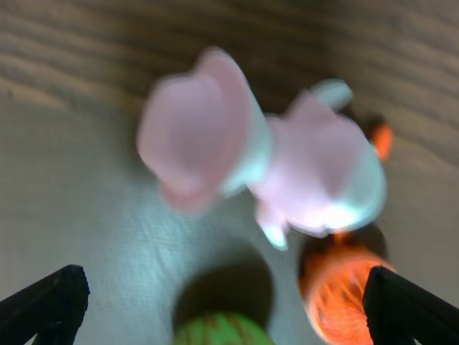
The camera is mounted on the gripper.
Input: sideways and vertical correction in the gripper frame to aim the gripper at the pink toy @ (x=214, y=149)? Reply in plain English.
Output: It's 0.1 centimetres left and 3.2 centimetres up.
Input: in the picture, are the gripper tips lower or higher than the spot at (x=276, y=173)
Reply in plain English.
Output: In the picture, the gripper tips appear lower than the spot at (x=276, y=173).
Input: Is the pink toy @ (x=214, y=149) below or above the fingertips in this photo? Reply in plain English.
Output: The pink toy @ (x=214, y=149) appears above the fingertips in the photo.
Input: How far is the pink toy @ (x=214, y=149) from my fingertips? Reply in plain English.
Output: 4.4 centimetres.
